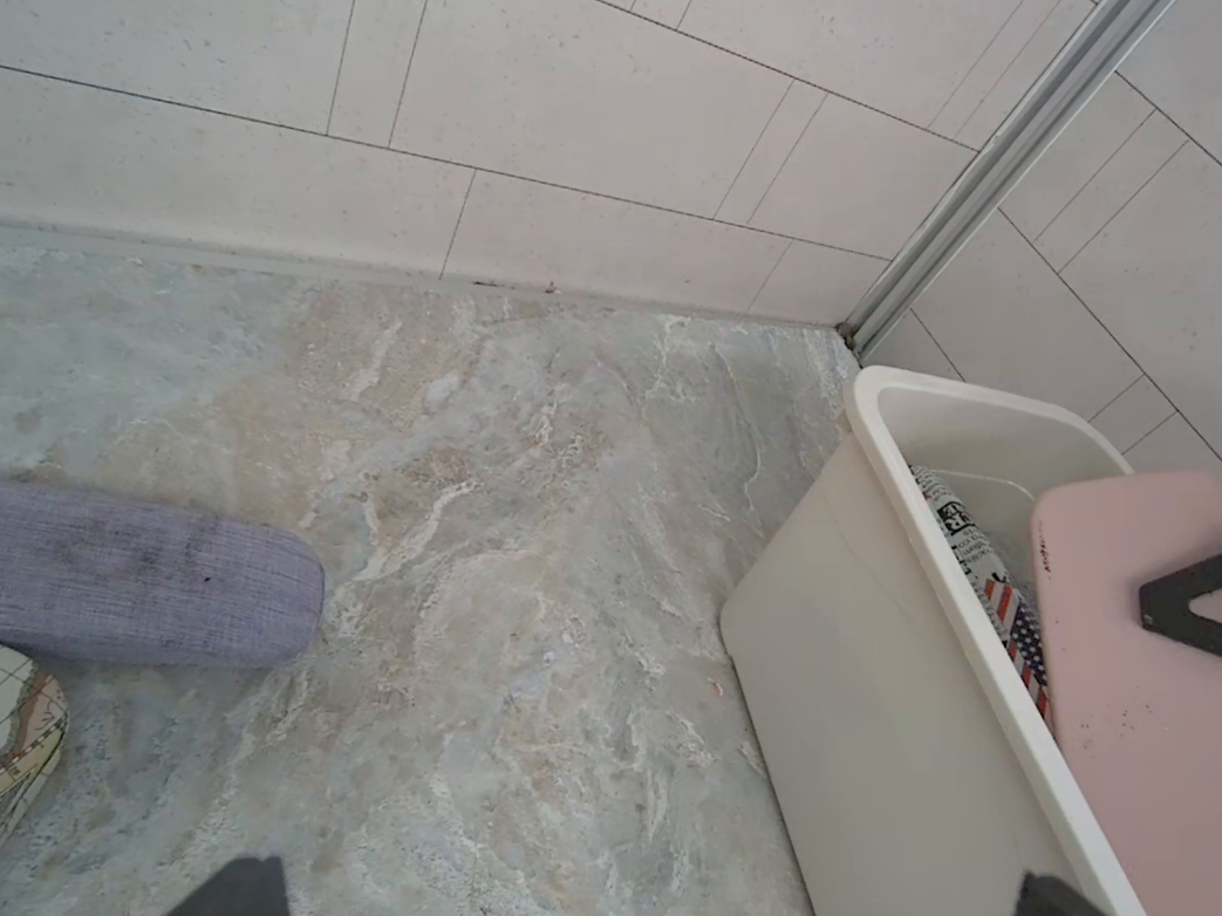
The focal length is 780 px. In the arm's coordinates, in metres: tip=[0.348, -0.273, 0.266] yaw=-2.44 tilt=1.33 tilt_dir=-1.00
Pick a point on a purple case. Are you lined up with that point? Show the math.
Purple case: pixel (76, 569)
Going straight down, the gripper lands: below the image
Offset right in the image ≈ -0.132 m
Offset up in the image ≈ 0.152 m
Image right, in the arm's axes = (cos(yaw), sin(yaw)) = (cos(-2.44), sin(-2.44)) = (-0.764, -0.645)
Image up, in the arm's axes = (-sin(yaw), cos(yaw)) = (0.645, -0.764)
Move = offset right × image right + offset up × image up = -0.132 × (-0.764, -0.645) + 0.152 × (0.645, -0.764) = (0.199, -0.031) m
New position = tip + move = (0.348, -0.273) + (0.199, -0.031) = (0.547, -0.304) m
Distance to move = √(0.199² + (-0.031)²) = 0.201 m
Lined up (within 0.02 m)? 0.201 ≥ 0.02, so no
